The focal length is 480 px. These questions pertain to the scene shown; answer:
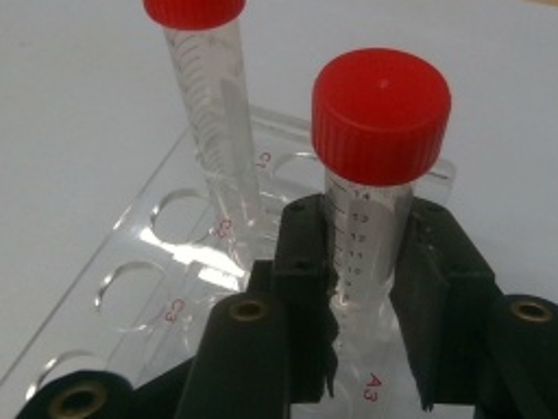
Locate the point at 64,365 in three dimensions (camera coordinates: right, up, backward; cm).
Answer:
(-7.8, -5.7, -17.9)

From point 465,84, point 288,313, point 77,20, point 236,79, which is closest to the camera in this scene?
point 288,313

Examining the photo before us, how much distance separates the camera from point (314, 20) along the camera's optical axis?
0.939ft

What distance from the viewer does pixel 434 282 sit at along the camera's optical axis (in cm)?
7.3

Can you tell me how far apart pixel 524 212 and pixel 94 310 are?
18.4 centimetres

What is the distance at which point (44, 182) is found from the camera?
0.753 ft

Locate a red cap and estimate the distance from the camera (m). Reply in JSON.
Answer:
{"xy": [380, 114], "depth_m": 0.053}

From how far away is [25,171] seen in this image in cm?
23.4

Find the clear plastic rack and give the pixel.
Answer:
(138, 278)

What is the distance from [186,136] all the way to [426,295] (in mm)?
183

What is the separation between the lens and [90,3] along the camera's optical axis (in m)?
0.31

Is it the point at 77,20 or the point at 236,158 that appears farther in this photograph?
the point at 77,20

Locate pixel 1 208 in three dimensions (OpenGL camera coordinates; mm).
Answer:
(-124, 0, -223)

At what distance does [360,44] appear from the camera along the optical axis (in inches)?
10.69

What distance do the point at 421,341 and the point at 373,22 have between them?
0.804 feet

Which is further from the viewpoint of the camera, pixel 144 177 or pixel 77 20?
pixel 77 20

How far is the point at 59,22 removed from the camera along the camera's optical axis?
0.30 meters

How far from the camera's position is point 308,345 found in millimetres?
78

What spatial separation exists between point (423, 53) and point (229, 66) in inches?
7.71
